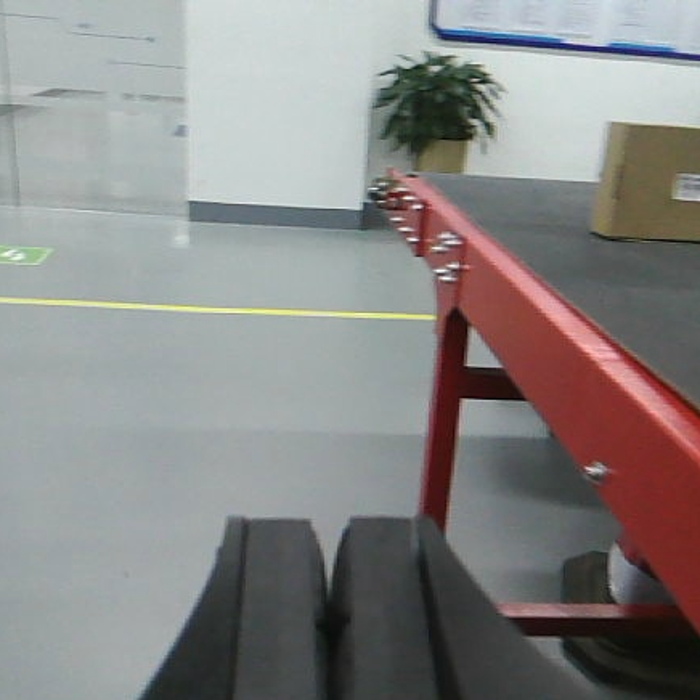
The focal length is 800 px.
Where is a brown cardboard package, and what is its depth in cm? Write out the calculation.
Pixel: (686, 180)
Opposite edges: (686, 239), (692, 127)
Apparent size = √((692 - 686)² + (239 - 127)²) = 112 px
True size ≈ 13.4 cm
Distance = focal length × true size / apparent size = 800 × 13.4 / 112 = 95.7 cm
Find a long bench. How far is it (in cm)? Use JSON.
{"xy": [570, 378], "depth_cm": 71.2}
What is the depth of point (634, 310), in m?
0.821
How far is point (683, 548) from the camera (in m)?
0.511
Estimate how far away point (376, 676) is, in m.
0.091
